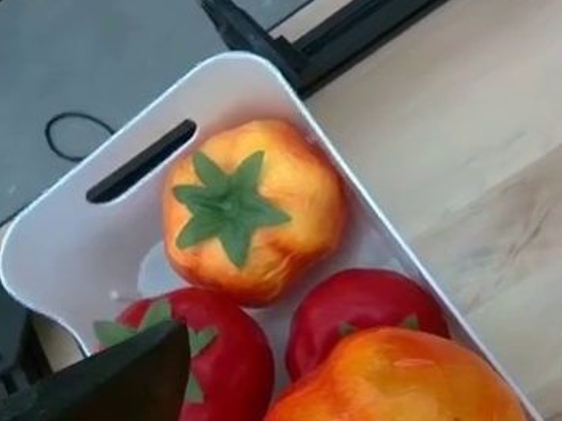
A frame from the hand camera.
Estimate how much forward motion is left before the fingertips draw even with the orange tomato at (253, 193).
Approximately 97 millimeters.
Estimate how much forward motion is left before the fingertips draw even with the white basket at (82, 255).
Approximately 123 millimeters.
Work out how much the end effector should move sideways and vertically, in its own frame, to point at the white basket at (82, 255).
The gripper should go 125 millimeters left and 25 millimeters down.
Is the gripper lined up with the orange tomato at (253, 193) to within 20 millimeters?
No.
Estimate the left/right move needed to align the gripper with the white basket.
It comes to 125 millimeters left.
